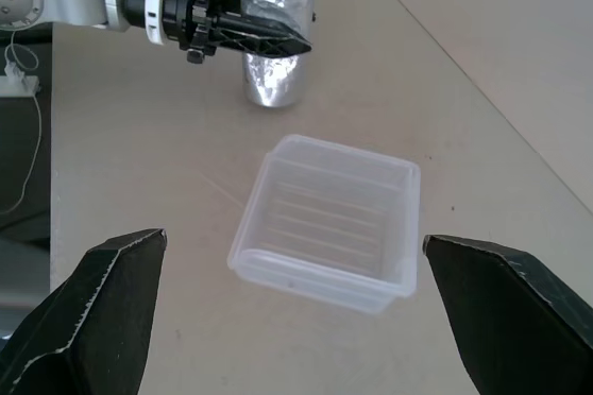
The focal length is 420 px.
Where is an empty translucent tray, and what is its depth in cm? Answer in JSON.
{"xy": [331, 220], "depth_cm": 30.2}
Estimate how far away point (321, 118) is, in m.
0.364
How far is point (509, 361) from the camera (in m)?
0.073
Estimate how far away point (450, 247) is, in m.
0.092
